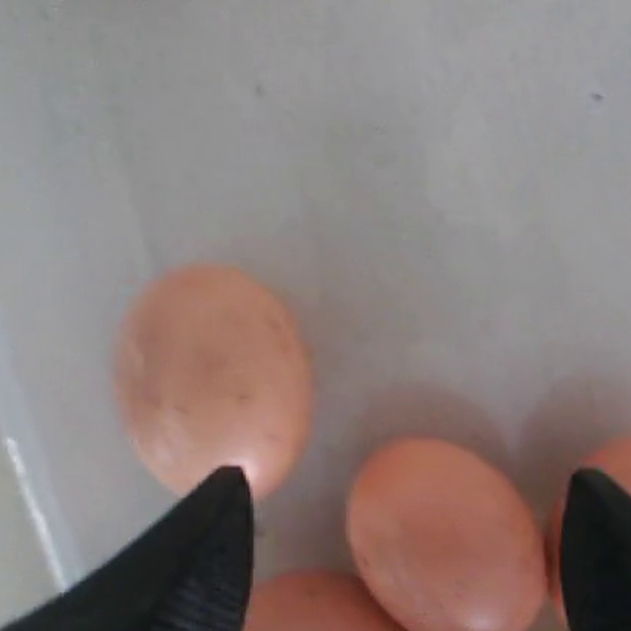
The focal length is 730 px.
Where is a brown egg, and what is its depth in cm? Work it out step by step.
Position in the image: (443, 533)
Edge pixels: (365, 463), (528, 625)
Span in pixels = √((528 - 365)² + (625 - 463)²) = 230 px
Physical span ≈ 5.5 cm
Depth = focal length · physical span / span in pixels = 730 · 5.5 / 230 = 17.5 cm
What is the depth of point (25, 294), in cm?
18.2
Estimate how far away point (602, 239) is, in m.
0.19
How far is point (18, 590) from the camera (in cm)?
20.1
